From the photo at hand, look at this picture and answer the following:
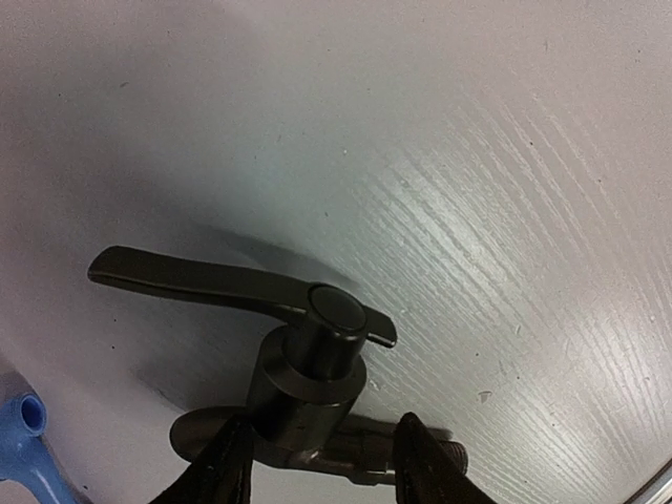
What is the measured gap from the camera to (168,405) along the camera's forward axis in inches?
4.59

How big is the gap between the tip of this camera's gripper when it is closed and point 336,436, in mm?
19

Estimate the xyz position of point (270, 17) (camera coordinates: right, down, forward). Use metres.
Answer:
(-0.015, -0.062, 0.083)

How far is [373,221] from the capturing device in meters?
0.100

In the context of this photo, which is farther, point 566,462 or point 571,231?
point 566,462

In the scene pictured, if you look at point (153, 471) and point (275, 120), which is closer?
point (275, 120)

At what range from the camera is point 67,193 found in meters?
0.094

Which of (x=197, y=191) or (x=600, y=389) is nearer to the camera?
(x=197, y=191)

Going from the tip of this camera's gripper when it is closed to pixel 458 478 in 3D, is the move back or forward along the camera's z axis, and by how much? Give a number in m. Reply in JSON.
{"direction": "back", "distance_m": 0.034}

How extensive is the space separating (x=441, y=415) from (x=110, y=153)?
0.144 m

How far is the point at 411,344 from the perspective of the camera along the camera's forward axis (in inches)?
4.36

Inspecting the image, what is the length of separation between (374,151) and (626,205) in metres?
0.099

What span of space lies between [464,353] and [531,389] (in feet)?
0.134

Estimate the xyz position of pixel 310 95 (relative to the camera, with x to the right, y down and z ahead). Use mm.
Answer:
(-4, -40, 90)

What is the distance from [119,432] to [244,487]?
7.9 cm

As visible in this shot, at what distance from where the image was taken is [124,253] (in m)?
0.075

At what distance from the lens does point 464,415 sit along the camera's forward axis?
0.396ft

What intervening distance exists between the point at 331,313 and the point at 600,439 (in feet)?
0.593

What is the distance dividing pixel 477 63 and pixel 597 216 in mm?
68

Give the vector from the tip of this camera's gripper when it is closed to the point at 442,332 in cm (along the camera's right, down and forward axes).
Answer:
(3.7, -2.4, 1.6)

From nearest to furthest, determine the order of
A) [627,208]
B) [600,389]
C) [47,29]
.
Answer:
[47,29]
[627,208]
[600,389]

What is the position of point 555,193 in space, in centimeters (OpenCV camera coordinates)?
(7.4, -1.7, 9.8)

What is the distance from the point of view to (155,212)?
0.097 meters

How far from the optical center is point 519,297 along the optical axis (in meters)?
0.108

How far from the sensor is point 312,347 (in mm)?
78

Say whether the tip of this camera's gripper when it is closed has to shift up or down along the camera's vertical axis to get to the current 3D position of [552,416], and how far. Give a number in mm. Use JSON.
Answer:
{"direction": "down", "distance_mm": 24}

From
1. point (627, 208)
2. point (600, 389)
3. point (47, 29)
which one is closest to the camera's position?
point (47, 29)
